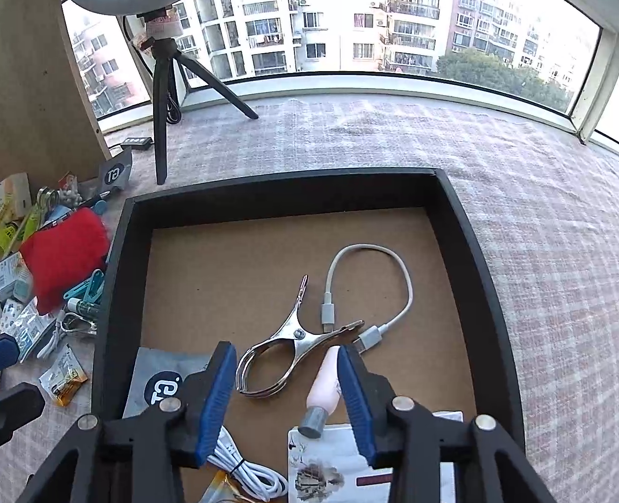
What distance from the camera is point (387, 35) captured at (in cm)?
37.0

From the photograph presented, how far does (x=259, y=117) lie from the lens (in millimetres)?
401

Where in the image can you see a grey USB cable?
[370,338]

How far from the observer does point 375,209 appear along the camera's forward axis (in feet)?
0.96

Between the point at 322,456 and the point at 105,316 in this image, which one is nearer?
the point at 322,456

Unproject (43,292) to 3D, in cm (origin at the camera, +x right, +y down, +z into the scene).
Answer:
(-29.1, 3.8, 21.6)

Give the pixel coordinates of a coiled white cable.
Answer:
(248, 469)

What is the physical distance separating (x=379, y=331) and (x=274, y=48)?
0.45m

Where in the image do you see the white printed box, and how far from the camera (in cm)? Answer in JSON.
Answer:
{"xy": [332, 492], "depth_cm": 13.4}

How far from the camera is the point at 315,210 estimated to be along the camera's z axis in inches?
11.24

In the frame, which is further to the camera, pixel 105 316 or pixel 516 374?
pixel 105 316

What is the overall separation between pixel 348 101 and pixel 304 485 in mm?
480

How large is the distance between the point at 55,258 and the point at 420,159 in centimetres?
45.5

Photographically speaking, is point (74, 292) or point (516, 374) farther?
point (74, 292)

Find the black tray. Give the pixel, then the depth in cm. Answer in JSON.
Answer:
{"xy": [489, 290], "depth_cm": 19.5}

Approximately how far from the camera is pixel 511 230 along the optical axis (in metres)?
0.28

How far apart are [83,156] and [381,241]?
44.4cm

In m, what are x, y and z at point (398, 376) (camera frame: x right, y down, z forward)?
(0.072, 0.097, 0.207)

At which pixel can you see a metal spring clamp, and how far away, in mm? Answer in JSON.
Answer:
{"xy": [290, 356], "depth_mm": 214}

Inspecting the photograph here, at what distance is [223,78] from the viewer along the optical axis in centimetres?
43.2

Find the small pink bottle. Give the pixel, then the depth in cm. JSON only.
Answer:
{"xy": [325, 386], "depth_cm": 18.2}

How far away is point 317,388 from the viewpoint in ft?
0.60

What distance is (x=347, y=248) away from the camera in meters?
0.26
